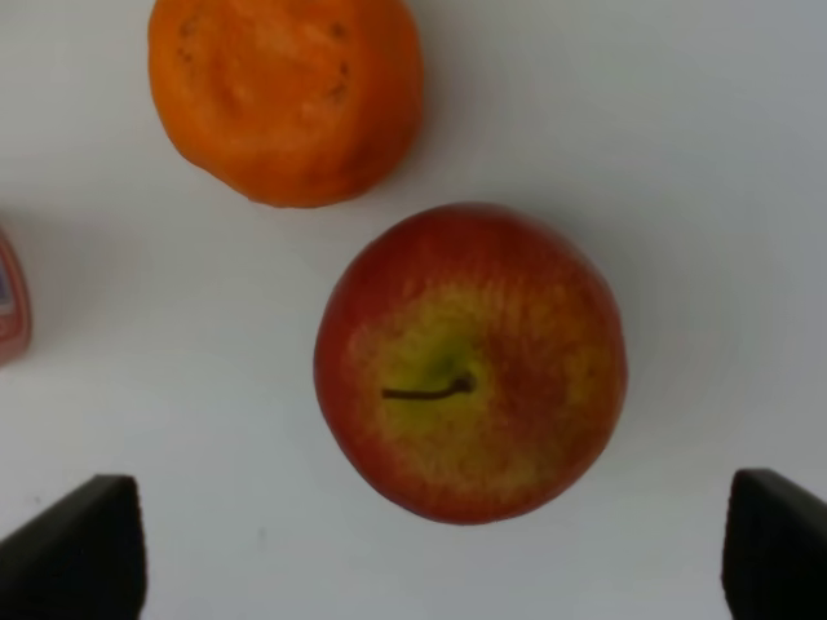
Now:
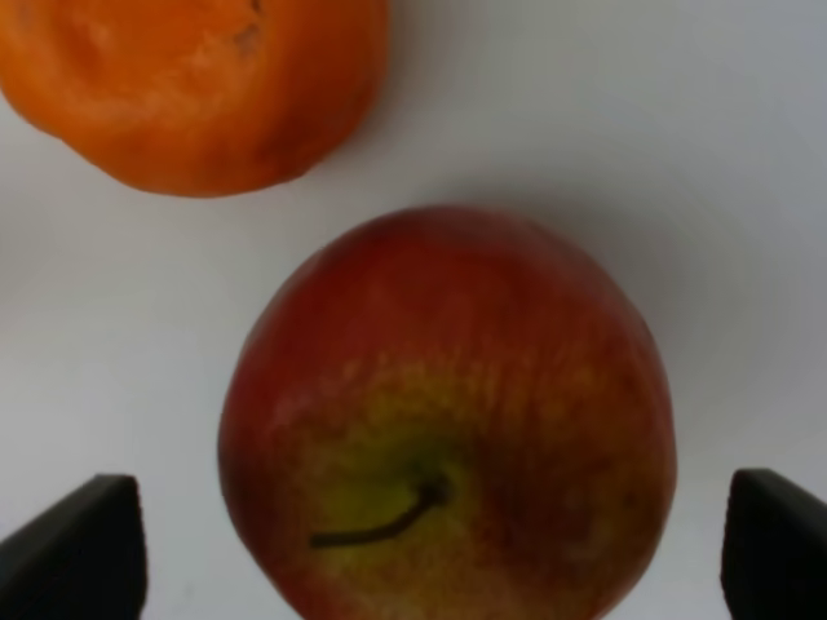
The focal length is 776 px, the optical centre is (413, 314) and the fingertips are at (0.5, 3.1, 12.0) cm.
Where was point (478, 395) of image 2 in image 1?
[491, 302]
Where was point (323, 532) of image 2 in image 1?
[391, 389]
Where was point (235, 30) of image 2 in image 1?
[330, 86]
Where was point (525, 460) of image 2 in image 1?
[521, 346]
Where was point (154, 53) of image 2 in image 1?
[276, 103]
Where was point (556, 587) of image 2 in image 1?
[545, 439]
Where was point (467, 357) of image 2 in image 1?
[483, 278]
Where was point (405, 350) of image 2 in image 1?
[443, 275]
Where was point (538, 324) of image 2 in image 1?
[528, 258]
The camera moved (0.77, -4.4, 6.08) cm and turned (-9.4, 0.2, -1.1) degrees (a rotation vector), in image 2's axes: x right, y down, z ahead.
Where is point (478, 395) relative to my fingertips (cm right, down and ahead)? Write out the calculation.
Same point in image 1: (491, 302)
Lens distortion: small
Corrected for the turn = (491, 302) rotated by (9.4, -0.2, 1.1) degrees = (491, 175)
Disparity in y = 175 - 395 = -220 px
Pixels from centre = 175 - 314 = -139 px
Depth = (focal length * move down - pixels from centre * move ahead) / disparity = (776 * (-4.4) - (-139) * 6.08) / (-220) = (-3414.4 - (-845.12)) / (-220) = -2569.28 / (-220) = 11.7 cm
Right of the camera = (x - centre x) * depth / focal length = (478 - 413) * 11.7 / 776 = 1.0 cm
Down from the camera = (y - centre y) * depth / focal length = (395 - 314) * 11.7 / 776 = 1.2 cm
Offset = (right, down, depth) - fingertips = (1.0, 1.2, 11.7) - (0.5, 3.1, 12.0) = (0.5, -1.9, -0.3) cm
Between the fingers? no
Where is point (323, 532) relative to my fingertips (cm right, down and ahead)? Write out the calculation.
Same point in image 1: (391, 389)
Lens distortion: small
Corrected for the turn = (391, 389) rotated by (9.4, -0.2, 1.1) degrees = (388, 261)
Disparity in y = 261 - 532 = -271 px
Pixels from centre = 261 - 314 = -53 px
Depth = (focal length * move down - pixels from centre * move ahead) / disparity = (776 * (-4.4) - (-53) * 6.08) / (-271) = (-3414.4 - (-322.24)) / (-271) = -3092.16 / (-271) = 11.4 cm
Right of the camera = (x - centre x) * depth / focal length = (323 - 413) * 11.4 / 776 = -1.3 cm
Down from the camera = (y - centre y) * depth / focal length = (532 - 314) * 11.4 / 776 = 3.2 cm
Offset = (right, down, depth) - fingertips = (-1.3, 3.2, 11.4) - (0.5, 3.1, 12.0) = (-1.8, 0.1, -0.6) cm
Between the fingers? yes
